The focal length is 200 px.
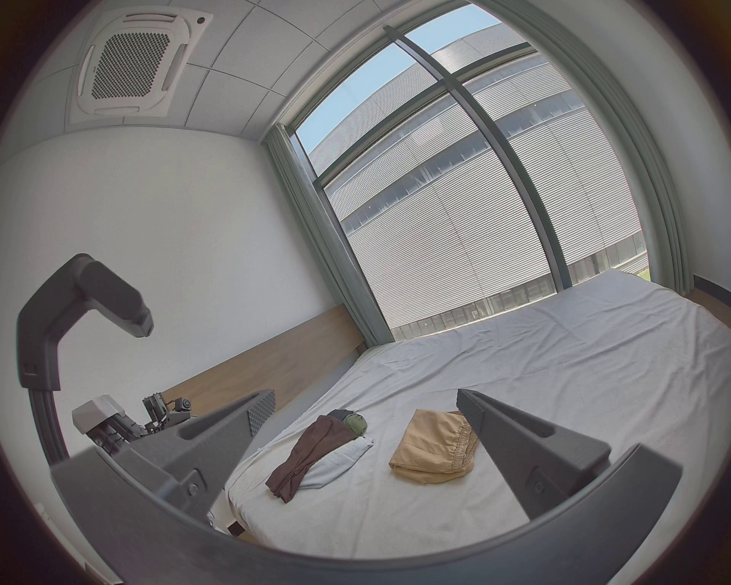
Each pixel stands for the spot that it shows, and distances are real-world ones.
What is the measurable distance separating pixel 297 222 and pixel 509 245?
1.791 metres

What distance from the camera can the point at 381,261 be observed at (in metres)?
1.644

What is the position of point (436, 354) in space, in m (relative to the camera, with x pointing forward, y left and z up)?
(1.085, -0.414, -0.356)

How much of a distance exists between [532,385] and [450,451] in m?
0.358

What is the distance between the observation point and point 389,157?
1393 millimetres

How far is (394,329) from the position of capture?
1.713 m

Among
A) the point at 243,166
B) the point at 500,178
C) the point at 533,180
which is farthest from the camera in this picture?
the point at 243,166

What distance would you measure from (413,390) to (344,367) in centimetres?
77.9

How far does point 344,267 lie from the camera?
1633 mm

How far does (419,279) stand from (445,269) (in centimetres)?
21.4

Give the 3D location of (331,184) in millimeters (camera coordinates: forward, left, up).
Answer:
(1733, 321, 1034)

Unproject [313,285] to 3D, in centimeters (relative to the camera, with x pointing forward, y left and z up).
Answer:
(169.0, 44.5, 6.4)

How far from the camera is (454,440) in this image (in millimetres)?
434

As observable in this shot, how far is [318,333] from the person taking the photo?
1447 millimetres

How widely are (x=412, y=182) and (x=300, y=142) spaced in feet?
4.699

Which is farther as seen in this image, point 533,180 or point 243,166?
point 243,166

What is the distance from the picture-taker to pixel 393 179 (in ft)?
4.680

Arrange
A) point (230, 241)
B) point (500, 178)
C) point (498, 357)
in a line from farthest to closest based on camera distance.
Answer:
point (230, 241)
point (500, 178)
point (498, 357)

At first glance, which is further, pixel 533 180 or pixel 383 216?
pixel 383 216

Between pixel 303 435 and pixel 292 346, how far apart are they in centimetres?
61.9

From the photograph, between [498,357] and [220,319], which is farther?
[220,319]

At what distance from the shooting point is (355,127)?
144.5 cm

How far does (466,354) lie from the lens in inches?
35.98
